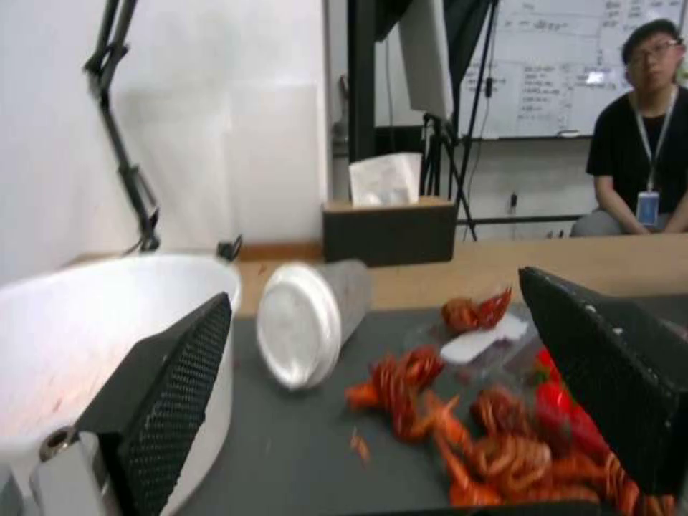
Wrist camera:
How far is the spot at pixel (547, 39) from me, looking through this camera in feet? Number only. 7.5
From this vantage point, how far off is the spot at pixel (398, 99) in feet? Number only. 8.5
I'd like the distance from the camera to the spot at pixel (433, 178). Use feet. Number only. 7.5
